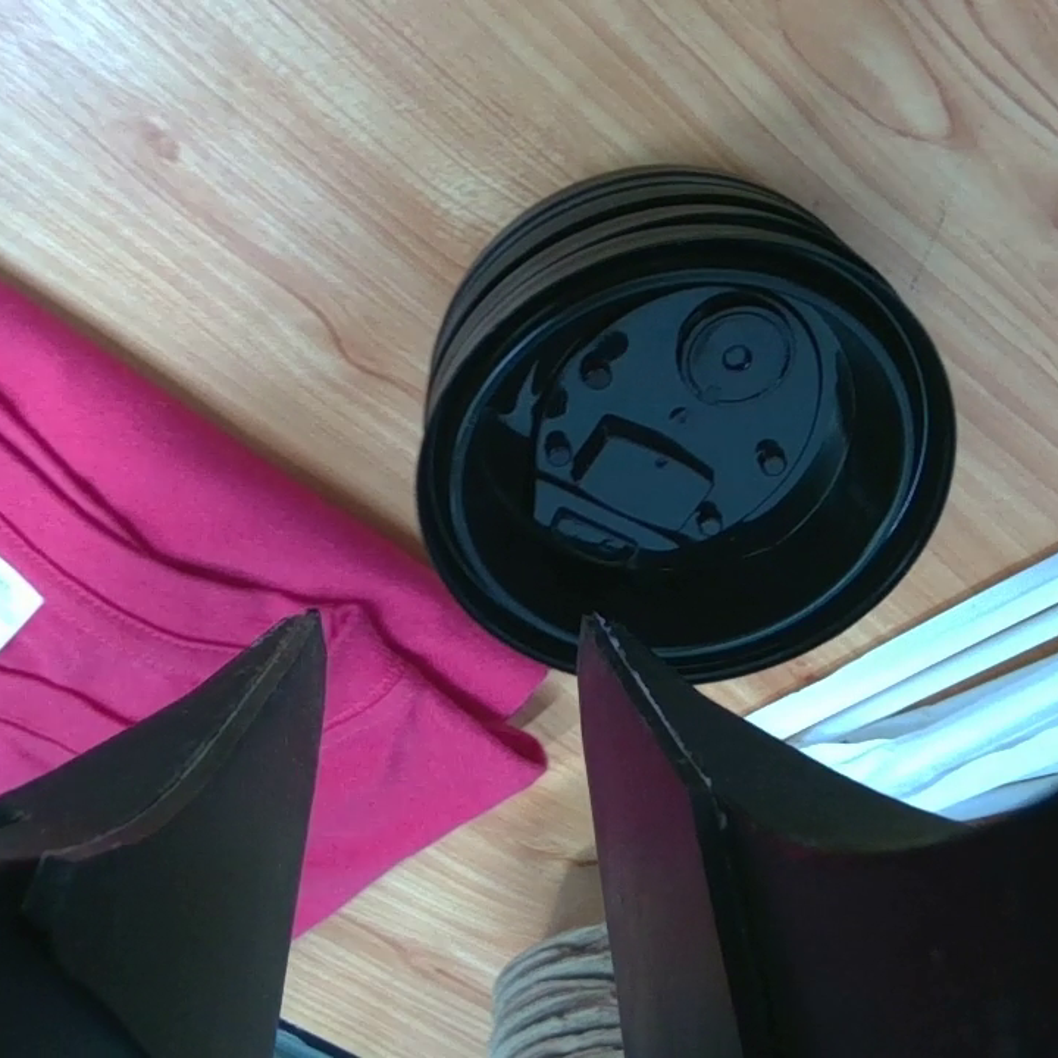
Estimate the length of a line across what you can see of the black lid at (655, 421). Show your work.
Physical size ≈ 8.8 cm
Endpoints: (427, 402), (953, 447)
Apparent size = sqrt((953 - 427)^2 + (447 - 402)^2) = 528 px
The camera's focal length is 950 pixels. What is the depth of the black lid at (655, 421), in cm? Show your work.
Depth = focal length * physical size / apparent size = 950 * 8.8 / 528 = 15.8 cm
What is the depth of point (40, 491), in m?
0.22
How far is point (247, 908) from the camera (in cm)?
9.5
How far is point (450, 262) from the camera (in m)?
0.20
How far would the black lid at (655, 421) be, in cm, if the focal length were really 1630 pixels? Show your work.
Depth = focal length * physical size / apparent size = 1630 * 8.8 / 528 = 27.2 cm
